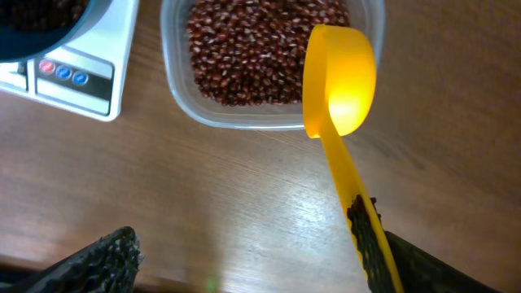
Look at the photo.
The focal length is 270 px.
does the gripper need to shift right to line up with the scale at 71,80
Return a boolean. false
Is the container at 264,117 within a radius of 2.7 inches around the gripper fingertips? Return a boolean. false
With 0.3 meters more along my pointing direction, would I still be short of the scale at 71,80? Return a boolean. false
